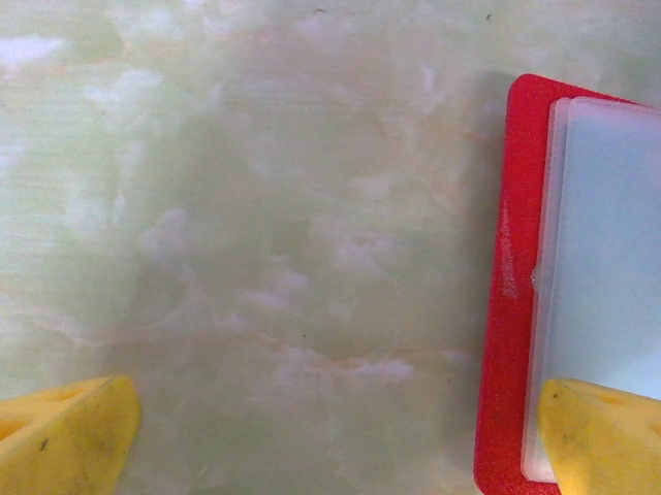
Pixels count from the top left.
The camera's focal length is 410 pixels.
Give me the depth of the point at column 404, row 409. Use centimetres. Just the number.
10.3
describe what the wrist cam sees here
Two yellow gripper fingertips poke in at the bottom corners over a pale green, marble-patterned surface. On the right is a flat red item with rounded corners and clear plastic layers on top, cut off by the frame edge. The rest of the surface is mostly empty apart from a few small dark specks.
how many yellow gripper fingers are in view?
Two
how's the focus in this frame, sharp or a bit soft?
A bit soft and grainy
